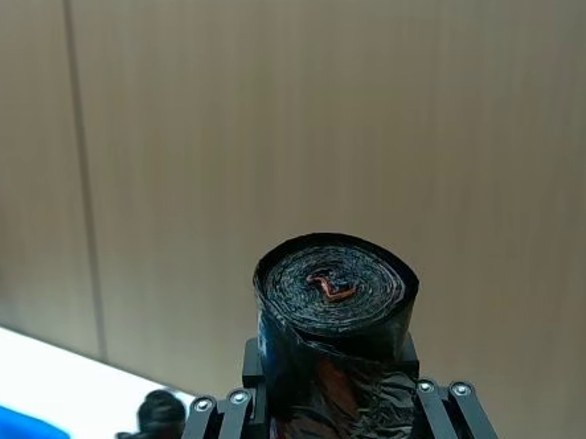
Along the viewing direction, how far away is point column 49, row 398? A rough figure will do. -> 27 inches.
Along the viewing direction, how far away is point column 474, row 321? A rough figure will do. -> 19 inches.
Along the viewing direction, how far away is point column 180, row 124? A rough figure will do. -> 22 inches.
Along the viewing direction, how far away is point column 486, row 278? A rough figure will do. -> 18 inches.
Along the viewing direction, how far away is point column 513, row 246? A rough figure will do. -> 17 inches.
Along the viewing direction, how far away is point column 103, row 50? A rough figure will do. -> 23 inches.
